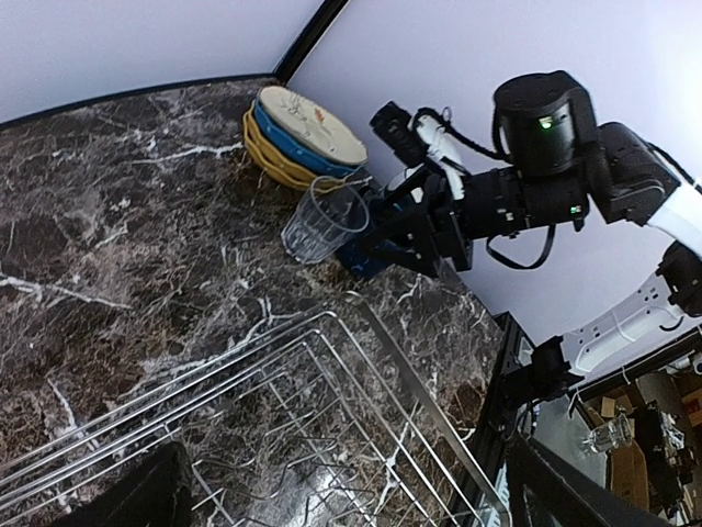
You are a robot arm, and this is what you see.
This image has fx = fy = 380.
### Left/right offset of the dish rack seen at (313, 425) with respect to the end effector?
1) right 0.033 m
2) left 0.033 m
2

### 0.5 m forward along the gripper axis — would that still leave it short of the dish rack seen at (313, 425)?
1) No
2) Yes
1

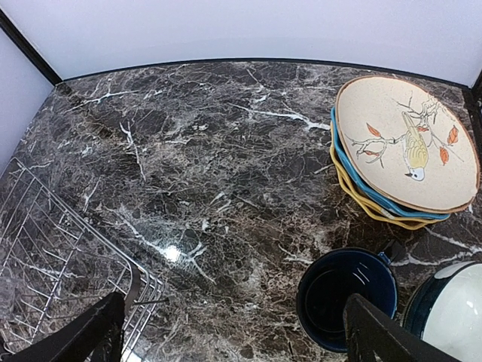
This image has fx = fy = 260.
### Left/right offset of the dark blue mug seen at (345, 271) with respect to the end effector?
1) right 0.102 m
2) left 0.102 m
1

### 0.4 m forward along the gripper axis — would that still leave it short of the dish rack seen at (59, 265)?
1) No
2) Yes
1

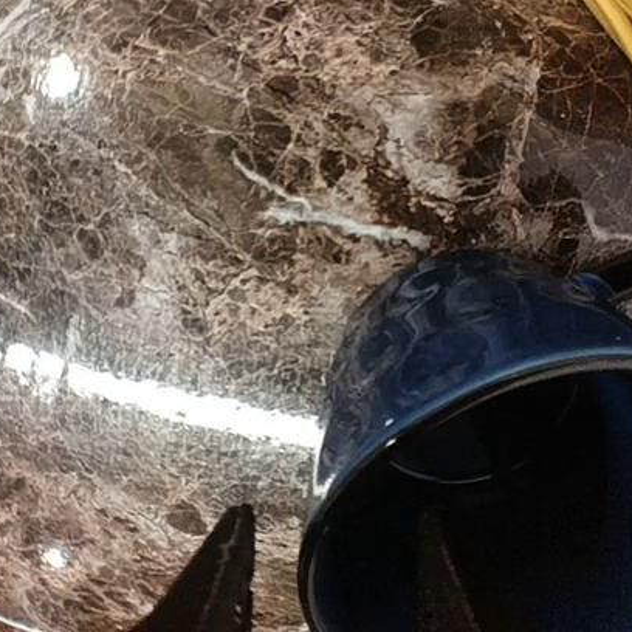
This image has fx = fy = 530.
### Left/right offset of the dark blue mug seen at (533, 468) with respect to the end effector?
1) right 0.062 m
2) left 0.062 m
1

### 0.08 m forward along the gripper axis — would that still leave it short of the dark blue mug seen at (533, 468)?
1) Yes
2) No
2

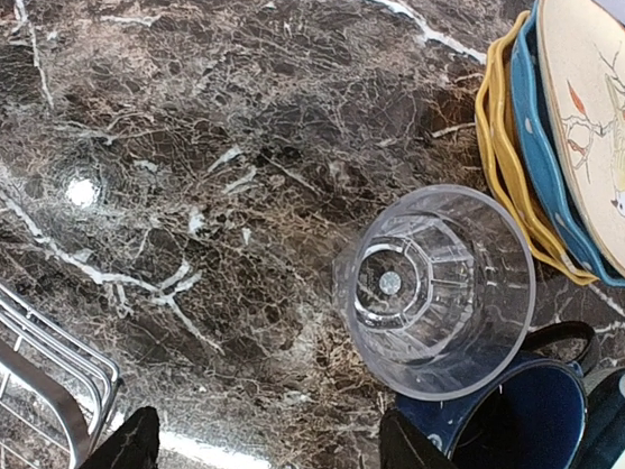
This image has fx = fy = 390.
### Left/right offset of the dish rack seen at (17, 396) with respect to the end effector?
1) left 0.174 m
2) right 0.174 m
1

### 0.03 m forward along the gripper axis — would that still leave it short of the dark blue mug seen at (529, 402)?
1) Yes
2) No
1

